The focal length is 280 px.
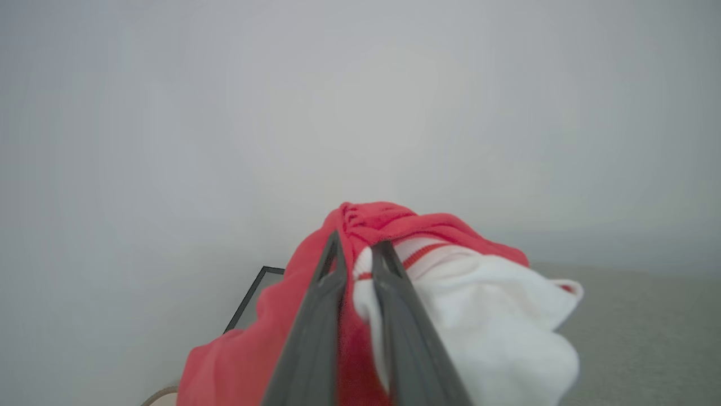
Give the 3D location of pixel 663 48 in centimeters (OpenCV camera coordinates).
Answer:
(34.5, -16.7, 29.1)

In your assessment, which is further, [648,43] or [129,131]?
[129,131]

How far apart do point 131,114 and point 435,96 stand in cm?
55.1

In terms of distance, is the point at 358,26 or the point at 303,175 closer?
the point at 358,26

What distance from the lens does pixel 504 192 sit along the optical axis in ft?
1.473

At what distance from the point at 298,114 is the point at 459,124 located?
0.852ft

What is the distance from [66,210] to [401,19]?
619 mm

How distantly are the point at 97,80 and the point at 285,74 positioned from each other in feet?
1.155

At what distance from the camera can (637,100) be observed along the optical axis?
0.327 m

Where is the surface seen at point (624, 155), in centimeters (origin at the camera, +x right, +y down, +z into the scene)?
(36.7, -5.5, 36.9)

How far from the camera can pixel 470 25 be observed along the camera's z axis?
0.329m

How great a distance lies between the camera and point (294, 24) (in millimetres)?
391

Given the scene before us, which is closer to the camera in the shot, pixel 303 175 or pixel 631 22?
pixel 631 22

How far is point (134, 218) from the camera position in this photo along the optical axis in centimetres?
53.2

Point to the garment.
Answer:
[484,316]

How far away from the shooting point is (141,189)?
1.759 ft

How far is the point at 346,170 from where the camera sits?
0.512 metres

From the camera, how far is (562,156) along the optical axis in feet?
1.289
